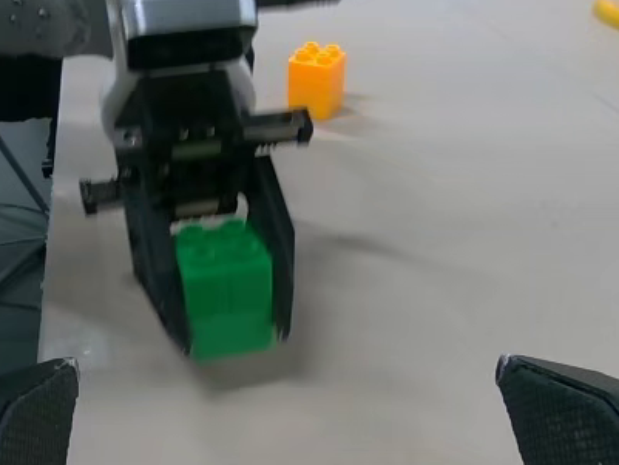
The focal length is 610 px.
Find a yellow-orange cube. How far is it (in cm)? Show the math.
Pixel: (317, 67)
Edges: (317, 44), (317, 119)
Apparent size = 119 - 44 = 75 px
Actual size: about 4.9 cm
Distance = focal length * actual size / apparent size = 610 * 4.9 / 75 = 39.9 cm
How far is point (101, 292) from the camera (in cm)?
28.5
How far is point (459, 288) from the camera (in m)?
0.276
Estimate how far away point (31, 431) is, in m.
0.078
